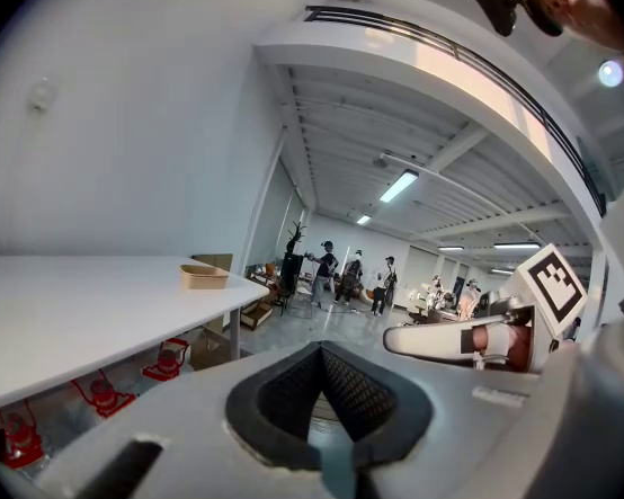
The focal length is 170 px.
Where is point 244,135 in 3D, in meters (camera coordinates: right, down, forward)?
(-0.575, -0.995, 1.288)

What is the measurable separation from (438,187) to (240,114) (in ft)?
9.423

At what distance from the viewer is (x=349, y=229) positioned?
457.9cm

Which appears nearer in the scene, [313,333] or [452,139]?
[452,139]

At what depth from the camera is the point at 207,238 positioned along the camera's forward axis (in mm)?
1241

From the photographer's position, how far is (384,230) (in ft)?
14.657

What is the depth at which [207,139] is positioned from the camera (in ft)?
3.009

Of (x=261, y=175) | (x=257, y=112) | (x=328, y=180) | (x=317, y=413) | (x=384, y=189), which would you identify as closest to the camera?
(x=317, y=413)

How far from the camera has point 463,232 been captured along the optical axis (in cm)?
341.7

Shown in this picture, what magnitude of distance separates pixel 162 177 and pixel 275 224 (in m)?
2.537

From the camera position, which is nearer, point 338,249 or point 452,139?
point 452,139

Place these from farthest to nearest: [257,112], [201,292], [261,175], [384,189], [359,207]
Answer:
[359,207] → [384,189] → [261,175] → [257,112] → [201,292]

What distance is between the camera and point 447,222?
3.395 metres

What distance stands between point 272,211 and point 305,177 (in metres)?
1.125

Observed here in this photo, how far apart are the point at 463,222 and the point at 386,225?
192.3 centimetres

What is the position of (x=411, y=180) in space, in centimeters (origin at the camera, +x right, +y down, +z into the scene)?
(127.9, -90.7, 195.6)

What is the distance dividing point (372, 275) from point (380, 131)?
3.484 meters

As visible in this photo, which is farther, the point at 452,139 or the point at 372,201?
the point at 372,201

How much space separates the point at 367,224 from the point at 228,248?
3.822 metres

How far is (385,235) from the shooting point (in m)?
4.502

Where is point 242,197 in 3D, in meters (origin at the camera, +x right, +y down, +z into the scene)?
(-0.683, -0.520, 1.596)

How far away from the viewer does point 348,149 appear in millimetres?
2304

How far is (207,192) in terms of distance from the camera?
1099 millimetres
